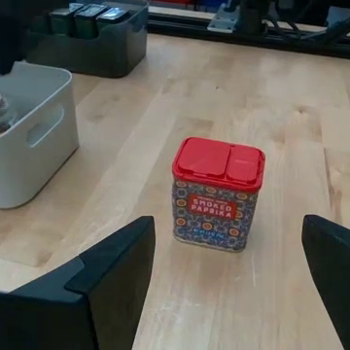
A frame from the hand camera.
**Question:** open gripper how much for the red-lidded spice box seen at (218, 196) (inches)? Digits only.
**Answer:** 2.4

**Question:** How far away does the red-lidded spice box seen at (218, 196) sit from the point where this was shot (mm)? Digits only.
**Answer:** 229

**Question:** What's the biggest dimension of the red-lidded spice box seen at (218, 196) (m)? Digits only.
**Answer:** 0.091

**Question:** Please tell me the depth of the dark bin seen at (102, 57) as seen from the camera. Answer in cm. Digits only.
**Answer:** 46.8

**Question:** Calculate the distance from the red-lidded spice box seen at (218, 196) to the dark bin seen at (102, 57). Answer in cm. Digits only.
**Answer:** 34.5

